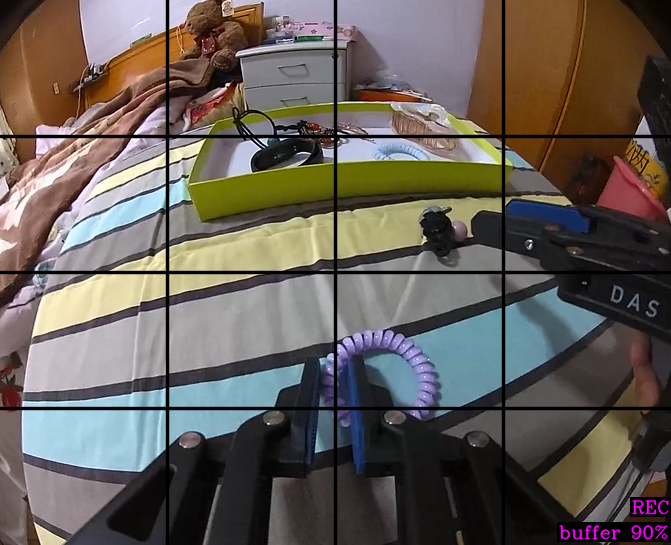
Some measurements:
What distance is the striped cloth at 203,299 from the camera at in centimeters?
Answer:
14.9 cm
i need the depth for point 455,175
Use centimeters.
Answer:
20.3 cm
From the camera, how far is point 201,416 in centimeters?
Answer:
10.7 cm
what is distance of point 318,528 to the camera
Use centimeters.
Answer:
7.6 cm
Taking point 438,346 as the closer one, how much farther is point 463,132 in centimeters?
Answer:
13.2 cm
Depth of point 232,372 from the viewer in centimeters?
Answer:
12.3 cm
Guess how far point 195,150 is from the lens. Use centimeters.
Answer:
28.2 cm
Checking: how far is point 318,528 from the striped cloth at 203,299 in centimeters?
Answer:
13.7 cm
